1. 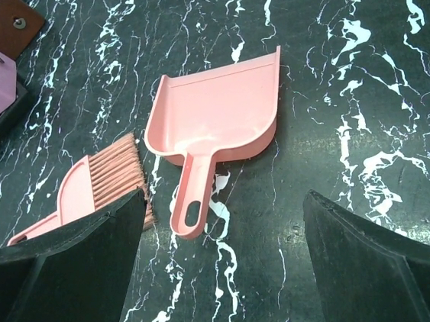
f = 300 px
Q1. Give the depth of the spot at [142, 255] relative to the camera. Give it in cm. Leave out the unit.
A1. 29.2

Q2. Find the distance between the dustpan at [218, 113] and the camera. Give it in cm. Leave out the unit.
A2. 31.8

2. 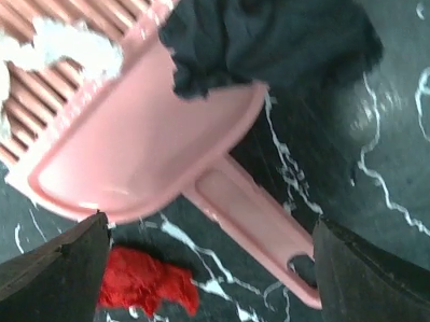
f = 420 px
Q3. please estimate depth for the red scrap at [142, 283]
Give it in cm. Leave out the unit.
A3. 17.4

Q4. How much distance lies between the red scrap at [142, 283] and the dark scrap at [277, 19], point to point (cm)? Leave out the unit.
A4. 11.6

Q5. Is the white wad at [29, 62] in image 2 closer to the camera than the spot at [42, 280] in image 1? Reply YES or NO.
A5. NO

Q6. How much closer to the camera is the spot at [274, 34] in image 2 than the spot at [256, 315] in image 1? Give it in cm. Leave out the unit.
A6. 11.2

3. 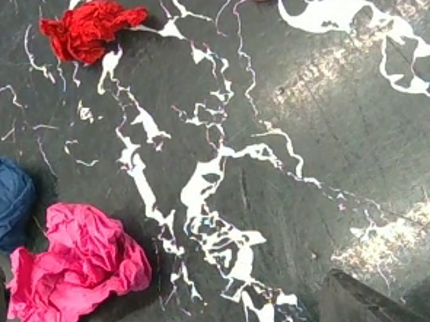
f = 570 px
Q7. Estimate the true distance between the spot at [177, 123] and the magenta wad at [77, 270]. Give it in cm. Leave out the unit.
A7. 7.4

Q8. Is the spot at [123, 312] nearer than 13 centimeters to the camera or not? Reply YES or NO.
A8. NO

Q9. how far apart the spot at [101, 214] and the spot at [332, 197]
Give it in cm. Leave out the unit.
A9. 9.0

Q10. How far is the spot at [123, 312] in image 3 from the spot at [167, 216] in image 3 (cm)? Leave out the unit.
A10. 4.7

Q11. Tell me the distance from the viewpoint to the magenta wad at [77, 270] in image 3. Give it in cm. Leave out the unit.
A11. 22.4

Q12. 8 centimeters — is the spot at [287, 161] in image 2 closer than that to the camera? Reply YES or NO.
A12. NO

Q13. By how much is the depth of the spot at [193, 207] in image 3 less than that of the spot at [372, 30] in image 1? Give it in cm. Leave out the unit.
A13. 5.1

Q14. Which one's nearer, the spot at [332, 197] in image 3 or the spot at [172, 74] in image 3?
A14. spot at [332, 197] in image 3

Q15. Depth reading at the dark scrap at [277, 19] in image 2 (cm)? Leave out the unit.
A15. 11.8

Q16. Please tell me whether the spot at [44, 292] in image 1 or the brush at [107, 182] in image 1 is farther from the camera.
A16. brush at [107, 182] in image 1

